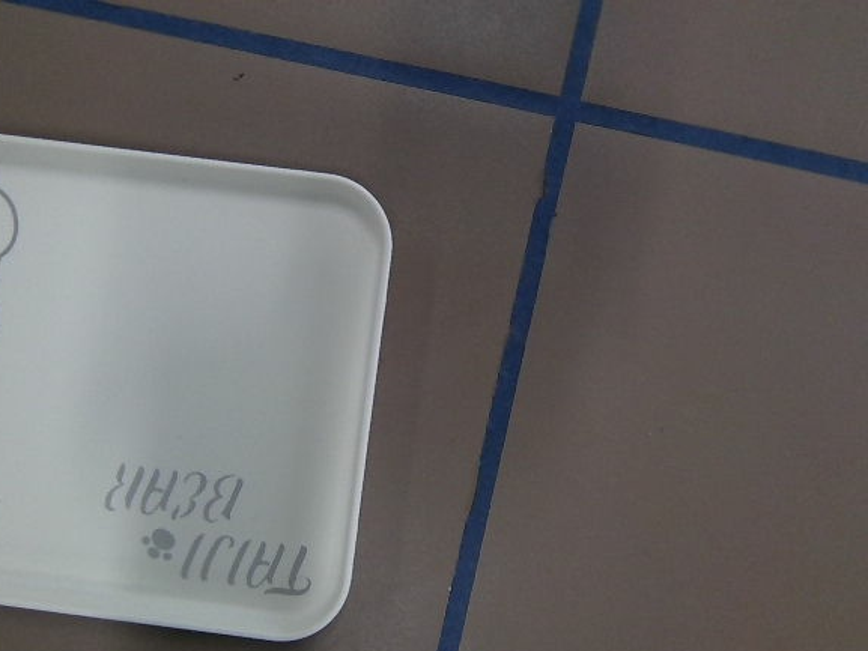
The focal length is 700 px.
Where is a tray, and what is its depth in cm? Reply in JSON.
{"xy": [143, 330], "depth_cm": 33.9}
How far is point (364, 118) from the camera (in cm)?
33.8
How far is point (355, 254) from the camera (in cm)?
33.7
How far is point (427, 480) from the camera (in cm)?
34.1
